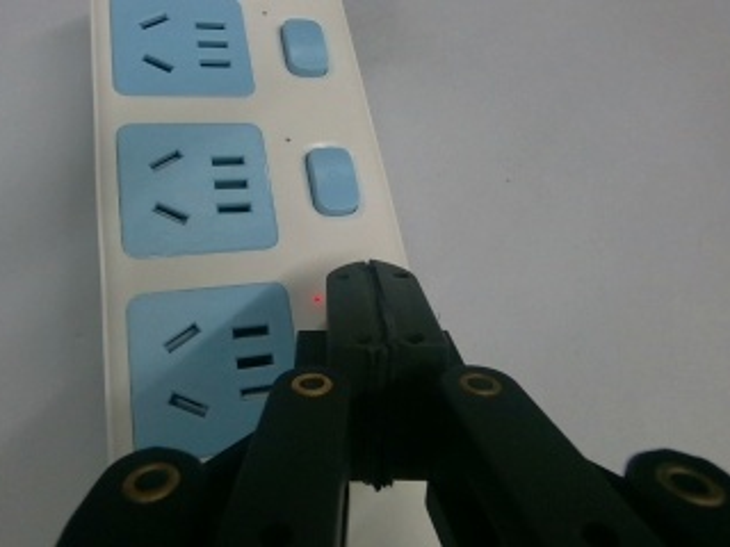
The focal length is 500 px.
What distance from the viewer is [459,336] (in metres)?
0.153

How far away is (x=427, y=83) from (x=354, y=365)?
0.459ft

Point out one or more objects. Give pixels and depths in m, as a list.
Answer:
- power strip (183, 217): 0.107 m

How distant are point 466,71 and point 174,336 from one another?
153 millimetres

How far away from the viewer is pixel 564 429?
0.153 m

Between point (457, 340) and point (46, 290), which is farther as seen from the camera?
point (457, 340)

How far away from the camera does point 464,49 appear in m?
0.198

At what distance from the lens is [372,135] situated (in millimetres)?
132

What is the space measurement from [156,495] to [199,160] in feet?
0.264

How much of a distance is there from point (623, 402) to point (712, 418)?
0.112 ft

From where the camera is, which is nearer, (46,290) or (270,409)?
(270,409)

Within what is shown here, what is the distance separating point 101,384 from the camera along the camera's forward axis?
0.116 metres

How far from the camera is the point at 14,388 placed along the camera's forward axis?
109 mm

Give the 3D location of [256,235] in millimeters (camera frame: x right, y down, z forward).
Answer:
(-25, -9, 111)

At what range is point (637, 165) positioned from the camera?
20.5cm

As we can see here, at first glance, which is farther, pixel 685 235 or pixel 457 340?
pixel 685 235

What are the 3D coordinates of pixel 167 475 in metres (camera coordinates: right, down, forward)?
(-0.023, 0.024, 0.056)

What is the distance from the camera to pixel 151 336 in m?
0.097
